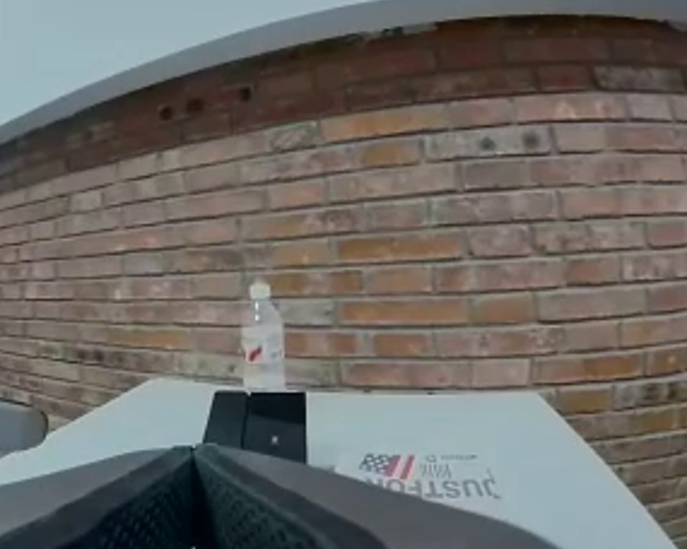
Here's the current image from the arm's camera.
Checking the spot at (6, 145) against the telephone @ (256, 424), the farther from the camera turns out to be the spot at (6, 145).
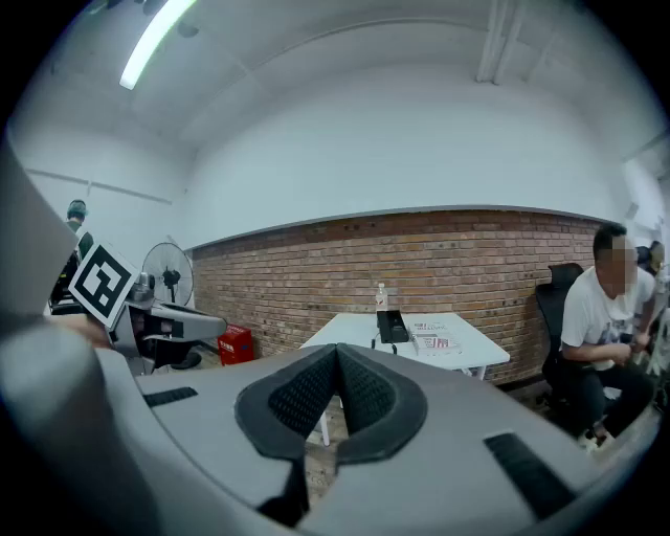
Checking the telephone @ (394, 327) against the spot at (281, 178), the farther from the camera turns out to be the spot at (281, 178).
